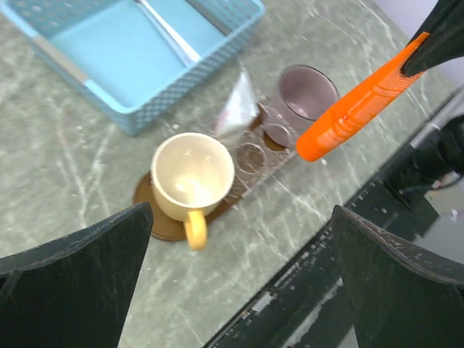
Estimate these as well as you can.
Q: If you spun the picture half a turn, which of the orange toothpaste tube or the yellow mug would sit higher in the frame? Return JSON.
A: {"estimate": "the yellow mug"}
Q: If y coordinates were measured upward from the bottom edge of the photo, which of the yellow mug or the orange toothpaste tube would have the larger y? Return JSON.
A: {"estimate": "the orange toothpaste tube"}
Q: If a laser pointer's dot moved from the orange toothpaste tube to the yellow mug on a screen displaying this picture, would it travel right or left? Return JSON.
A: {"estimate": "left"}
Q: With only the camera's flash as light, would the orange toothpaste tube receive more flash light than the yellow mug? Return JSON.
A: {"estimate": "yes"}
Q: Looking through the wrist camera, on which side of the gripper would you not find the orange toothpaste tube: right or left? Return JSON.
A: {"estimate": "left"}
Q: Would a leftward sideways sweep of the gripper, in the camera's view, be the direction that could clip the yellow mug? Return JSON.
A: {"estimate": "yes"}
